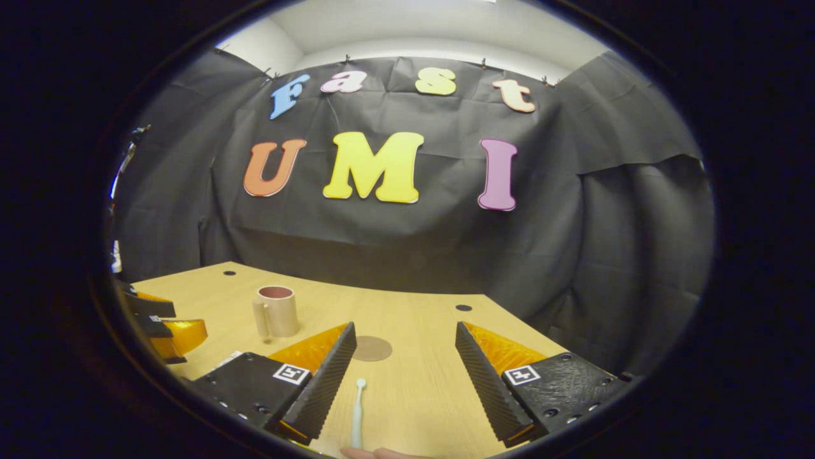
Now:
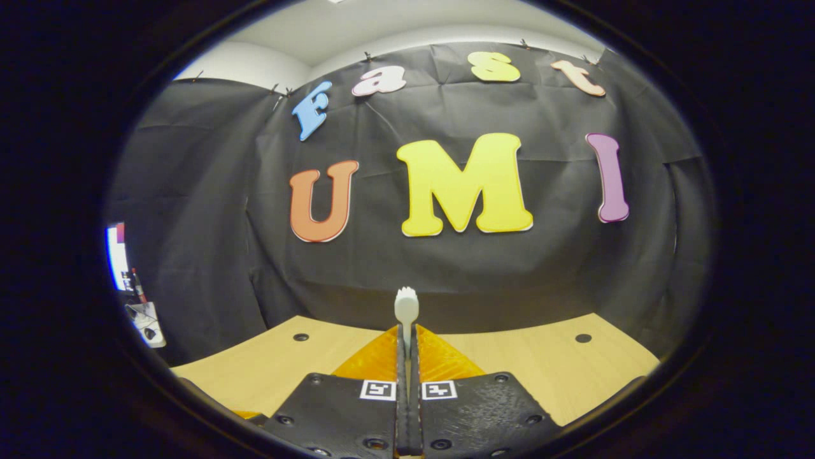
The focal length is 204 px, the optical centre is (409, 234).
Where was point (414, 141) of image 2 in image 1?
[348, 131]
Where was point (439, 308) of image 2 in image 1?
[339, 255]
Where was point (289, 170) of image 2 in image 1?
[254, 140]
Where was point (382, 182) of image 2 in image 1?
[319, 157]
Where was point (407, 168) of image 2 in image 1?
[337, 149]
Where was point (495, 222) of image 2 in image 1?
[389, 194]
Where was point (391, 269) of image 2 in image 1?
[309, 221]
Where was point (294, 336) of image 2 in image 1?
[224, 272]
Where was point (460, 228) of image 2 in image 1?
[363, 195]
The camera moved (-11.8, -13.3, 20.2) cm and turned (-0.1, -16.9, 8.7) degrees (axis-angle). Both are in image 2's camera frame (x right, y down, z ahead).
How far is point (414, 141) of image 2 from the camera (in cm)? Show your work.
In image 1: (348, 131)
Lens distortion: too large to triangulate
Depth ≈ 59.1 cm
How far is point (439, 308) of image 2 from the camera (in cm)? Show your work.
In image 1: (339, 255)
Lens distortion: too large to triangulate
Depth ≈ 55.8 cm
